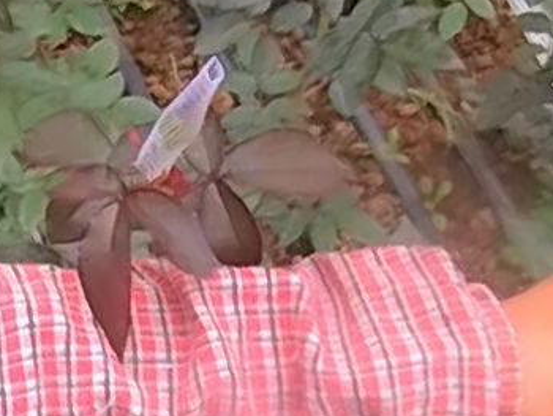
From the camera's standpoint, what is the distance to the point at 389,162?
1077mm

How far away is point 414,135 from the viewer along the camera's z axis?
109.3 centimetres

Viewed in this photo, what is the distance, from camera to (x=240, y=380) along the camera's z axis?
328 millimetres

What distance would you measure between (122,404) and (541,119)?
79.4cm

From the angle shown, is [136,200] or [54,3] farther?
[54,3]

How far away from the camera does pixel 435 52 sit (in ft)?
1.951

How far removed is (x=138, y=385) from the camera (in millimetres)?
318

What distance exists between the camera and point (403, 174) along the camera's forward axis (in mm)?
1072

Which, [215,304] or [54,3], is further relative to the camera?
[54,3]

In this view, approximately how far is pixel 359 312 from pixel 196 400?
66mm

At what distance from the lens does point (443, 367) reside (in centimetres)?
32.8

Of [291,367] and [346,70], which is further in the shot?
[346,70]

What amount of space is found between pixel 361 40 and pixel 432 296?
0.324 metres

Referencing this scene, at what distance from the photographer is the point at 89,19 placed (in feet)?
2.835

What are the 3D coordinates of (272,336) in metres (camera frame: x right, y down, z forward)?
(-0.002, 0.045, 0.340)

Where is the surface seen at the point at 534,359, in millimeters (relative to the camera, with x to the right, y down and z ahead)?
(90, 53, 348)

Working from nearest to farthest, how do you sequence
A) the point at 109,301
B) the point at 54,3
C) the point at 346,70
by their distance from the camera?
the point at 109,301
the point at 346,70
the point at 54,3

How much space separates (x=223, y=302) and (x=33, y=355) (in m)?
0.068

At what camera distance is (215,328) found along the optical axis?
1.074 ft

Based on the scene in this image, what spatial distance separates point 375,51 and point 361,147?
47.2 cm

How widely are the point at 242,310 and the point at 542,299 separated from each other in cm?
11.6

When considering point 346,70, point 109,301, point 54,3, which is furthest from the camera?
point 54,3

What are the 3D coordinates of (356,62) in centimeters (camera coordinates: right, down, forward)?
(5.2, -9.6, 62.0)
